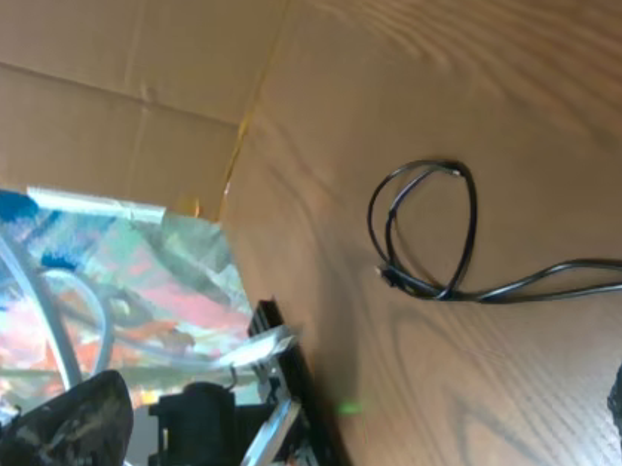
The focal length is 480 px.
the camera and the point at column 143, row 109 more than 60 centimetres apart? Yes.
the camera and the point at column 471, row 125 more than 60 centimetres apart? No.
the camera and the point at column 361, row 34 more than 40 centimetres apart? Yes.
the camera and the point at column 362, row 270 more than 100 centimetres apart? No.
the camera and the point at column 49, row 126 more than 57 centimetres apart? Yes.
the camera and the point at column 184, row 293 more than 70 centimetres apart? Yes.
